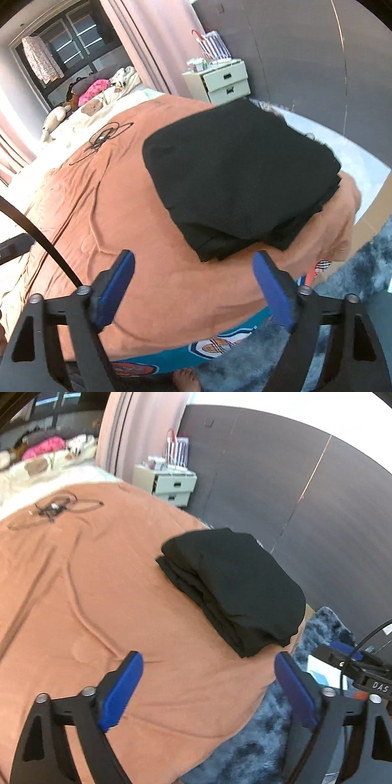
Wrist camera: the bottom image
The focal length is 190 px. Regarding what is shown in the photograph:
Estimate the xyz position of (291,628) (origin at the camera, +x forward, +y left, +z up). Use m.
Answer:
(0.318, -0.184, -0.076)

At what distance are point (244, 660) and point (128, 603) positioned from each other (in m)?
0.24

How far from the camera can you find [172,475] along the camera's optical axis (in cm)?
122.8

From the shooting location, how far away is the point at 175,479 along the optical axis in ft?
4.08

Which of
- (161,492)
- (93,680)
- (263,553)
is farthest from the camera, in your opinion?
(161,492)

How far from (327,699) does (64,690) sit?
0.30 m

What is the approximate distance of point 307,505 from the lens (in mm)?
886

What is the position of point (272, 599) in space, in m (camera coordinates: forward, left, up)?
(0.338, -0.149, -0.022)

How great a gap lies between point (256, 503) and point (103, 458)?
47.17 inches

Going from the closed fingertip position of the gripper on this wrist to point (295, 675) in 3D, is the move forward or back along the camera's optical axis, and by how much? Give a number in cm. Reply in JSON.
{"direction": "back", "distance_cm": 5.0}

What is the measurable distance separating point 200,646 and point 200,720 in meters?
0.12

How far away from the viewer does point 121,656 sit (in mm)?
253

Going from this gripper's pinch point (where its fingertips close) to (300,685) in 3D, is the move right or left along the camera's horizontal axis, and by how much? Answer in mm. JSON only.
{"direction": "right", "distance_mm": 43}

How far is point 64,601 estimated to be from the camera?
11.78 inches

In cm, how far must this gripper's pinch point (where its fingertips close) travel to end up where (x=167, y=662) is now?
16.5

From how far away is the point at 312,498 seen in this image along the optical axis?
2.796ft

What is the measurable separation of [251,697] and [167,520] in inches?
21.47

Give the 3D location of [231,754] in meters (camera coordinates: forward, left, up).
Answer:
(0.417, -0.111, -0.551)

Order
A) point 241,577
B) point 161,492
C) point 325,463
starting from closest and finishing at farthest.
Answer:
point 241,577, point 325,463, point 161,492

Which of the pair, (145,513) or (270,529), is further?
(270,529)

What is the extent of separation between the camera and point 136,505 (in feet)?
1.92

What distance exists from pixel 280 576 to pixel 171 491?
1238 mm

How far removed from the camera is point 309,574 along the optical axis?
41.66 inches

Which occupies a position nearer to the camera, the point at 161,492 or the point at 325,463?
the point at 325,463

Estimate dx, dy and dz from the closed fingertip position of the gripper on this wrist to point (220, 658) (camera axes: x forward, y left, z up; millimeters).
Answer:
(165, -34, -76)

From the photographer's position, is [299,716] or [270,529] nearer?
[299,716]

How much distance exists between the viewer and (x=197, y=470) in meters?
1.34
